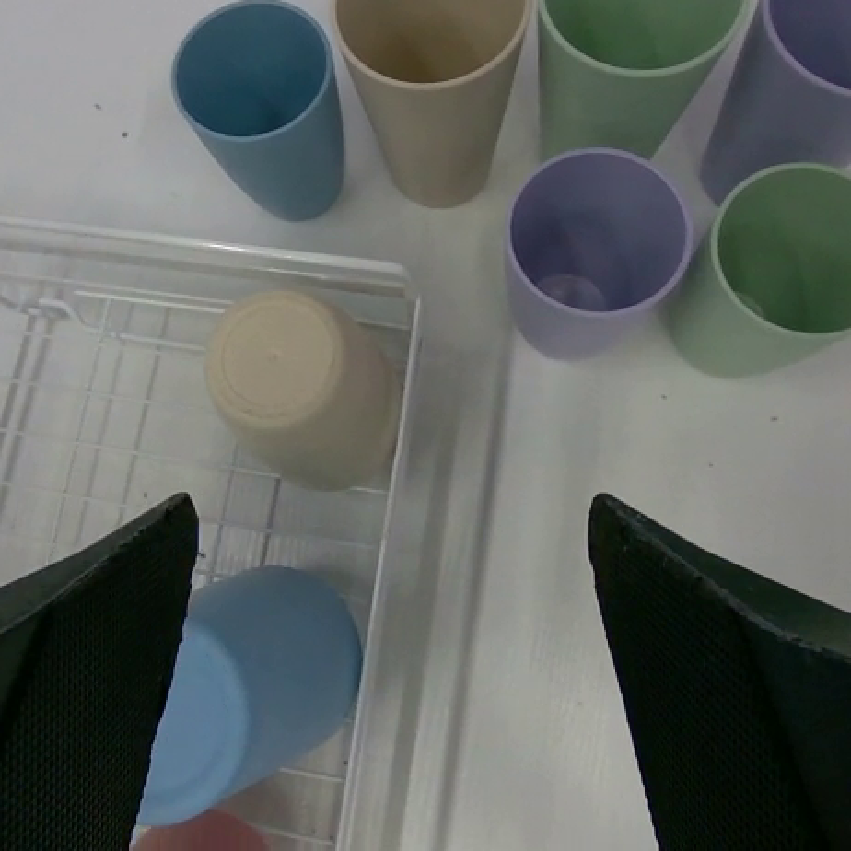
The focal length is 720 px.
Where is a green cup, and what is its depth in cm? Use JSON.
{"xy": [800, 262], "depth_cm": 35.1}
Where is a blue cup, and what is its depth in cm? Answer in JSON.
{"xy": [256, 94], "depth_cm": 39.4}
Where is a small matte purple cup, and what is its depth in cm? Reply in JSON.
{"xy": [599, 229], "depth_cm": 35.9}
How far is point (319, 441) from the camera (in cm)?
26.7
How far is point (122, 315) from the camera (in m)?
0.43
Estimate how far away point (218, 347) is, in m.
0.26
